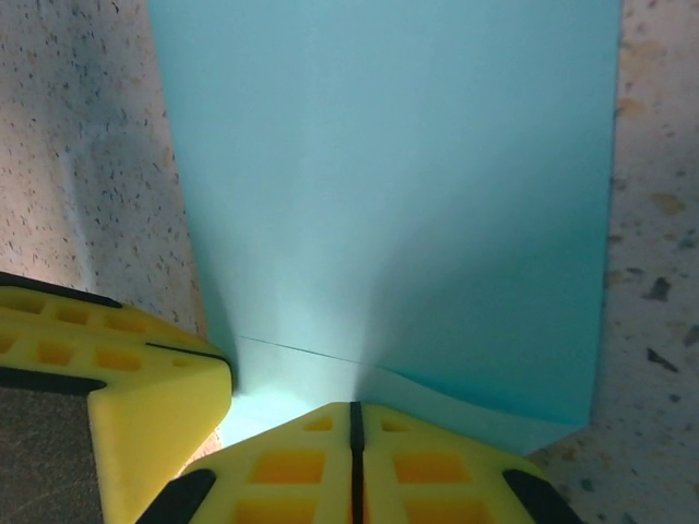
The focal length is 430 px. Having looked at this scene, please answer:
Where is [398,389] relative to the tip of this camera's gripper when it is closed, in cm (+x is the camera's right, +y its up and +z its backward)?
(0.8, 1.0, 0.7)

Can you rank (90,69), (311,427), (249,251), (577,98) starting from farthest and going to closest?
(90,69), (249,251), (311,427), (577,98)

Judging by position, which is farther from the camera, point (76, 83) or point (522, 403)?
point (76, 83)

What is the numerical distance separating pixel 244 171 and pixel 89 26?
0.233 feet

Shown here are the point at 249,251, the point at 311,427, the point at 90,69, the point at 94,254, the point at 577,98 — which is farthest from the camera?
the point at 94,254

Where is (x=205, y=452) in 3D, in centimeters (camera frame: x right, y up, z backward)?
(-4.8, -6.1, -14.0)

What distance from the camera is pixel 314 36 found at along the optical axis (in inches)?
3.06

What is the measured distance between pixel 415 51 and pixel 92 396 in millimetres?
83

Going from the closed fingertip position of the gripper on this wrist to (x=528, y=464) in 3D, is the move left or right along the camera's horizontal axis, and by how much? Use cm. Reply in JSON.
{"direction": "right", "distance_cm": 2.5}

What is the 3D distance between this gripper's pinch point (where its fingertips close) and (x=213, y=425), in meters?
0.04

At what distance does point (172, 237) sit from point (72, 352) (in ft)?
0.13

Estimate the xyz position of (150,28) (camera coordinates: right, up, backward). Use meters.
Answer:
(-0.049, 0.058, -0.104)

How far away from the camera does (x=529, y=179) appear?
63 millimetres

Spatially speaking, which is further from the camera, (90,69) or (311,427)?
(90,69)

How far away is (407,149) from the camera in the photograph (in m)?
0.07

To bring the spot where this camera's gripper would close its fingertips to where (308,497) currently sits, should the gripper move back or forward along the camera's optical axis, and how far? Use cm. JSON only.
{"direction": "back", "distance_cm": 3.6}

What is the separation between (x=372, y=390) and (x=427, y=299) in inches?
1.00

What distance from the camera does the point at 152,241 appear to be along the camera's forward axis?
4.99 inches

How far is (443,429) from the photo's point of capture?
0.252 ft

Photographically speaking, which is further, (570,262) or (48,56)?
(48,56)

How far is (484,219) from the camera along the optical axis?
0.07 m

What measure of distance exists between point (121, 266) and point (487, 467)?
12.8 centimetres

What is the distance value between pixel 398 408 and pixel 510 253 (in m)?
0.04

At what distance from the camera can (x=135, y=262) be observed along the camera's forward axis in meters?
0.14

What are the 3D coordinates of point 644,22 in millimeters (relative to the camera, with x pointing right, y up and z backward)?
(35, 29, -51)

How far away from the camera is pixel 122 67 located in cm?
11.4

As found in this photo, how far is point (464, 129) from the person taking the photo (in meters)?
0.07
